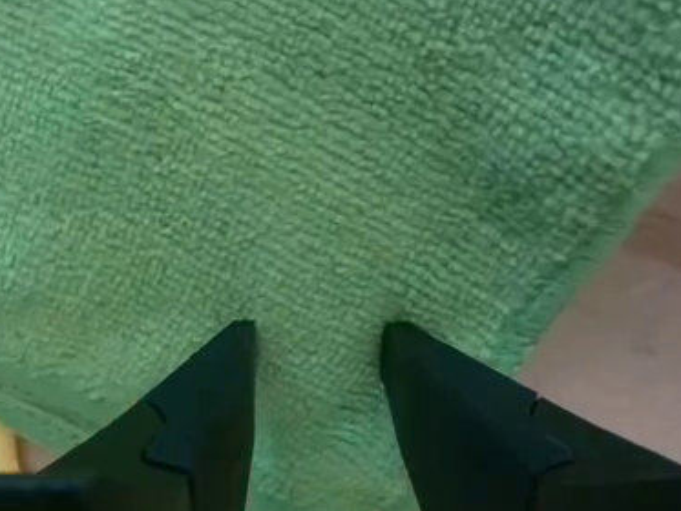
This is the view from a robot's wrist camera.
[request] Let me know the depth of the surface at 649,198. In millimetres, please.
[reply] That's 98 millimetres.
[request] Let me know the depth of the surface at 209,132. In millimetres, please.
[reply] That's 103 millimetres.
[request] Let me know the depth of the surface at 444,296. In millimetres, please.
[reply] That's 106 millimetres.
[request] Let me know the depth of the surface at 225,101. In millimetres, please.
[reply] That's 102 millimetres.
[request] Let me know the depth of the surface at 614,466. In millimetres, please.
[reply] That's 64 millimetres.
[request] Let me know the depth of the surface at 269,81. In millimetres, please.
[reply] That's 101 millimetres.
